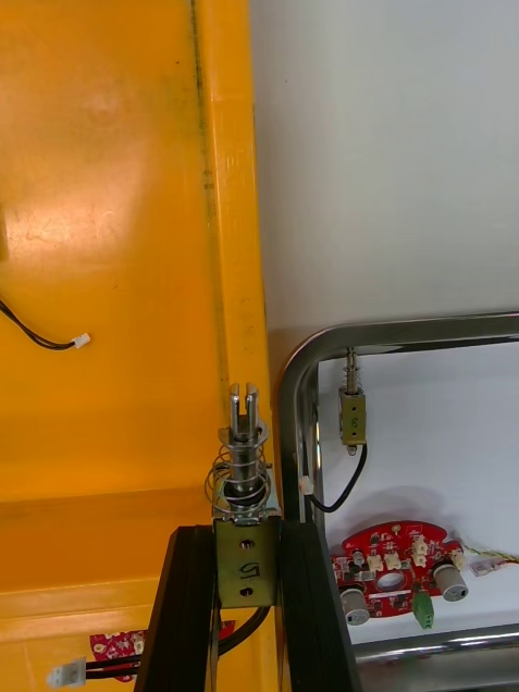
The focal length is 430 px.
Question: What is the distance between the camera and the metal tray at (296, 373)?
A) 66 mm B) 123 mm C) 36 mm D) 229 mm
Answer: D) 229 mm

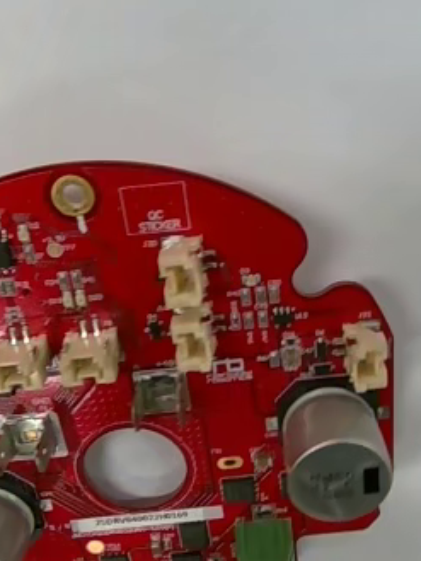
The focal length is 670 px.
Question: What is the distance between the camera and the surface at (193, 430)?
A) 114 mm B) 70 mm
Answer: A) 114 mm

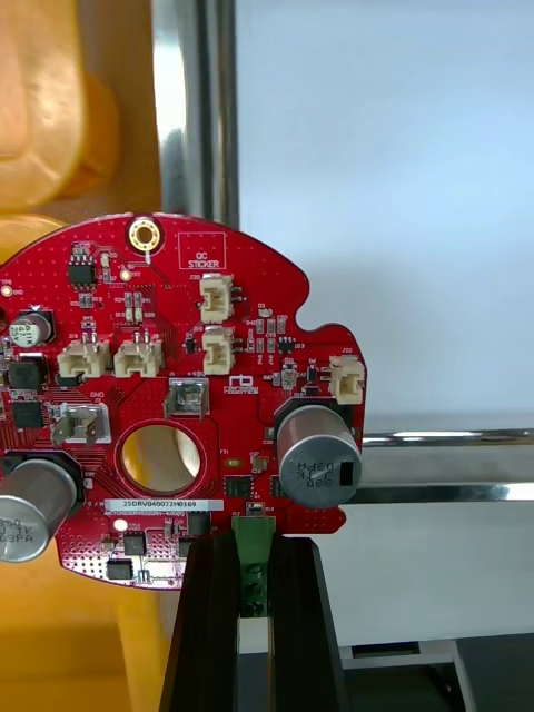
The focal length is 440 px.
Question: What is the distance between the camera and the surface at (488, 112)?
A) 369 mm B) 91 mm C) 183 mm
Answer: C) 183 mm

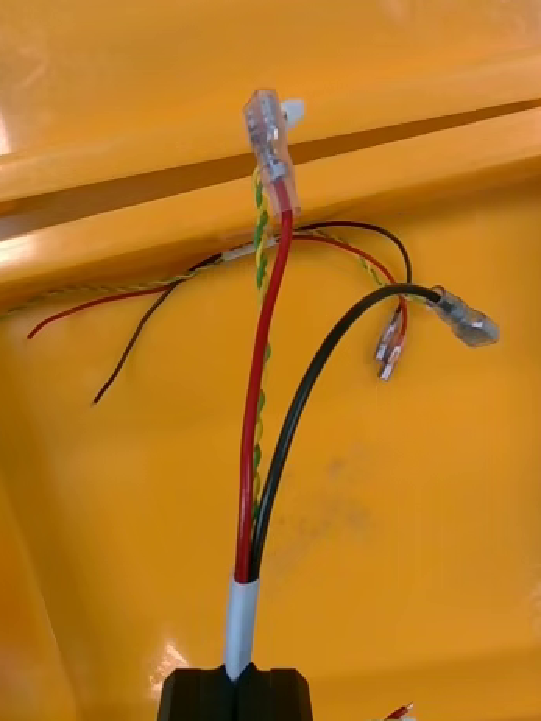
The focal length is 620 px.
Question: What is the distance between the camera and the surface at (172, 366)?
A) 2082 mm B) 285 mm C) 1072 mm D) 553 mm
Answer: B) 285 mm

